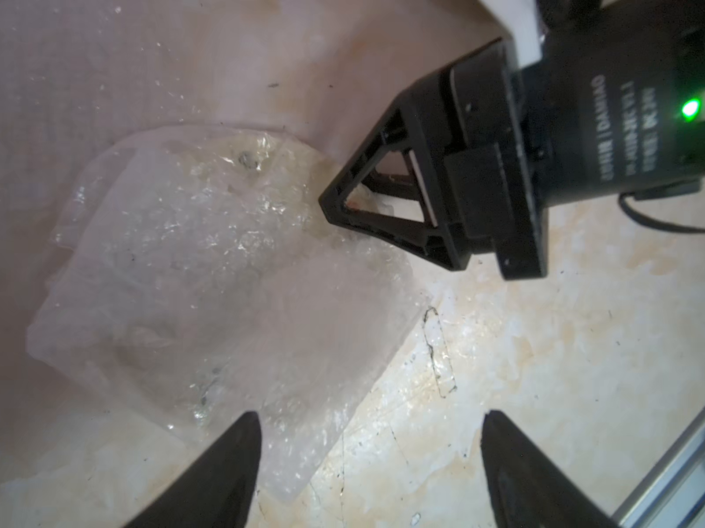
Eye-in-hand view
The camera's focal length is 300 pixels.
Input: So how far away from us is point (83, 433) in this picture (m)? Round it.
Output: 0.17 metres
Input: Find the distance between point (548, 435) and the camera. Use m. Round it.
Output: 0.20 metres
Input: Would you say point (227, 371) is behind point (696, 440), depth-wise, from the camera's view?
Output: no
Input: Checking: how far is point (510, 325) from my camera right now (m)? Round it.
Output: 0.20 metres
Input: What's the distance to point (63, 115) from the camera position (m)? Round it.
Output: 0.17 metres
